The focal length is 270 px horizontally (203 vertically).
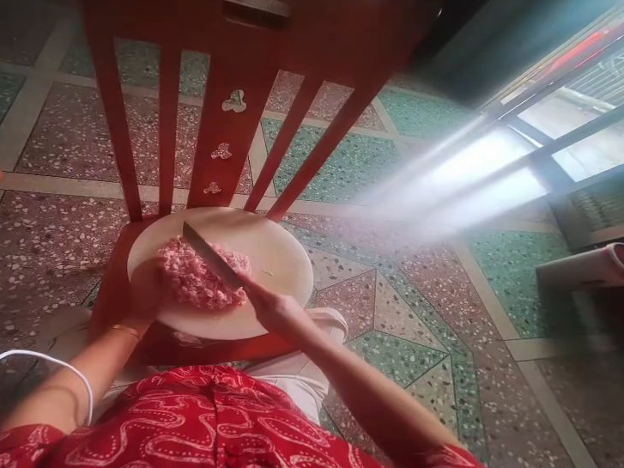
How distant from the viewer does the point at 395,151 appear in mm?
2184

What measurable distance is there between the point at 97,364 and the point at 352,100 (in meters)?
0.62

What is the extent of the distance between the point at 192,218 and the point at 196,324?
0.29 m

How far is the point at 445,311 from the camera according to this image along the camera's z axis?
4.738 ft

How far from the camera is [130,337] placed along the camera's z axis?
0.30 metres

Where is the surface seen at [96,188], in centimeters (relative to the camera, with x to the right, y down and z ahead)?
(-84.5, -25.7, 92.8)

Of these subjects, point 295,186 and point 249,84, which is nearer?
point 249,84

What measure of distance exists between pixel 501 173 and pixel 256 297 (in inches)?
117.69

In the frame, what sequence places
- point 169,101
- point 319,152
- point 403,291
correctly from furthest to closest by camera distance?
point 403,291, point 319,152, point 169,101

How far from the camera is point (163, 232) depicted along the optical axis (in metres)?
0.49

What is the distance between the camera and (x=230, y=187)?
1.887 feet

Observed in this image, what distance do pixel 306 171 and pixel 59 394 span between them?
0.58m

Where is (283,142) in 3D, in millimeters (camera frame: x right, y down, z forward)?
(-56, -217, 526)

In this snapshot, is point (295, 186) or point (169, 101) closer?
point (169, 101)

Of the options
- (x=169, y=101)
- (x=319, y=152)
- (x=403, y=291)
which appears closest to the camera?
(x=169, y=101)

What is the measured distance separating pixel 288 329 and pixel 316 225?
1.06 meters

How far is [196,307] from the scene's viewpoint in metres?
0.43

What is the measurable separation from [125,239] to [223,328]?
0.31 m

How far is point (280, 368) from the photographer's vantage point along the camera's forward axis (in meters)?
0.52

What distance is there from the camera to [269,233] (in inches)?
24.15

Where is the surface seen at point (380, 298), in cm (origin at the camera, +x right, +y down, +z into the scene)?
(28.9, 37.7, 128.6)

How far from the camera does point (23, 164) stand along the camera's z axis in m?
0.84
